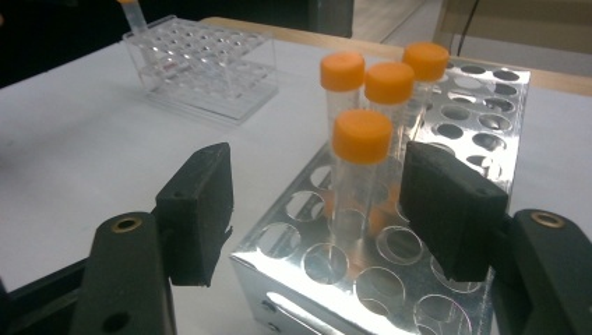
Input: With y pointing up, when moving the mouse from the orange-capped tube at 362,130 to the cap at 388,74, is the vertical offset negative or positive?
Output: positive
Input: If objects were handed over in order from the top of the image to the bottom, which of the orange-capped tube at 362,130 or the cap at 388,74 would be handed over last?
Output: the orange-capped tube
